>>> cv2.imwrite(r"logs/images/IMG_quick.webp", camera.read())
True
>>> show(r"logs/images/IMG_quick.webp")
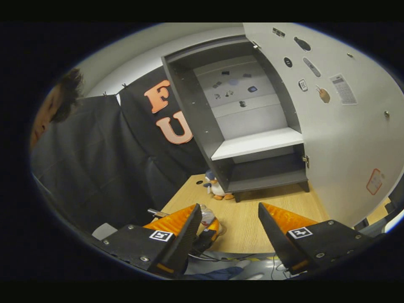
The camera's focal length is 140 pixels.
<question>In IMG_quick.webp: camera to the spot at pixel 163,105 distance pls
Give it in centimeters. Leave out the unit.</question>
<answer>110.1</answer>
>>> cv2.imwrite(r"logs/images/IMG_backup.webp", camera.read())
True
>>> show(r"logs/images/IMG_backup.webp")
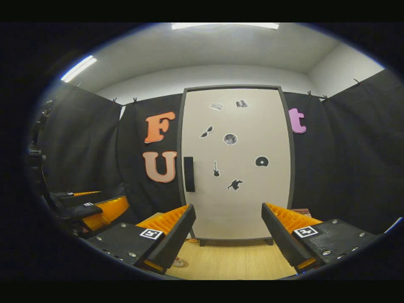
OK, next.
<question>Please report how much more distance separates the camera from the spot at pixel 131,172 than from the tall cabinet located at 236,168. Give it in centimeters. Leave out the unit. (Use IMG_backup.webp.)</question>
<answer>69.3</answer>
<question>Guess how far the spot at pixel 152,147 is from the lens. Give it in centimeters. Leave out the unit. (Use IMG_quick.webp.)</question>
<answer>122.5</answer>
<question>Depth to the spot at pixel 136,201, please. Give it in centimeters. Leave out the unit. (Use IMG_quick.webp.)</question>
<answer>127.8</answer>
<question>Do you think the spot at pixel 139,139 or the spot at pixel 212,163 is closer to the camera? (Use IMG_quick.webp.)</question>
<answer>spot at pixel 212,163</answer>
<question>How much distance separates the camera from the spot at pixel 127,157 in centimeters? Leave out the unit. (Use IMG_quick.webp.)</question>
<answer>118.0</answer>
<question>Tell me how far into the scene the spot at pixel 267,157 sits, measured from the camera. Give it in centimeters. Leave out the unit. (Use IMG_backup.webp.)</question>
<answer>48.9</answer>
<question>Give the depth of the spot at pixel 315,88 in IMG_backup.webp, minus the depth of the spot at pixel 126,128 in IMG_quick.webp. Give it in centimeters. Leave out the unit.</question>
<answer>29.3</answer>
